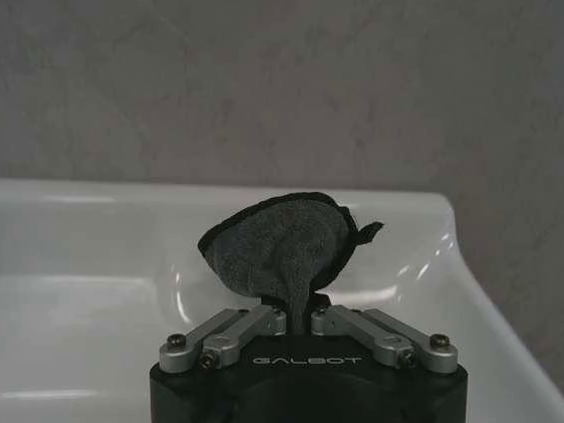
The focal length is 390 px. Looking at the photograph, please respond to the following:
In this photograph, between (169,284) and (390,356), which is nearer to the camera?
(390,356)

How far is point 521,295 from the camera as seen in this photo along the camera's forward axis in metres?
0.42

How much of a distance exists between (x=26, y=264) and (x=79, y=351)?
0.08 m

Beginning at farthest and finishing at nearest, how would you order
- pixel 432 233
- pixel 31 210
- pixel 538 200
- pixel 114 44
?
pixel 538 200
pixel 432 233
pixel 31 210
pixel 114 44

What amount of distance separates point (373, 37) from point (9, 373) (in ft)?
0.99

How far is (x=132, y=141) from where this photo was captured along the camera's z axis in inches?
10.41

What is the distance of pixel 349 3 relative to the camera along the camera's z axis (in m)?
0.23

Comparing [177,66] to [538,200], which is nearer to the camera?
[177,66]

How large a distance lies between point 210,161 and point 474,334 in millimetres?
208

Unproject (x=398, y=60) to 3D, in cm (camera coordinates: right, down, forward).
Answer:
(7.7, -10.0, 25.9)

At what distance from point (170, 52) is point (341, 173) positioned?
0.485 ft

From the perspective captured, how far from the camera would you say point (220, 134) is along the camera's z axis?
0.27m

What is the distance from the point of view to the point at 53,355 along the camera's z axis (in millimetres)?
239

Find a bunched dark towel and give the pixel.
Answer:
(284,243)

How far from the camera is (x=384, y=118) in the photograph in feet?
0.92

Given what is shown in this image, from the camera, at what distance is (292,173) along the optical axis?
29.6 centimetres

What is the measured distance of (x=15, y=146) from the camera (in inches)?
9.99

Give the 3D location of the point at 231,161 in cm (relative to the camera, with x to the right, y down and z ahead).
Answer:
(-3.7, -3.6, 28.3)
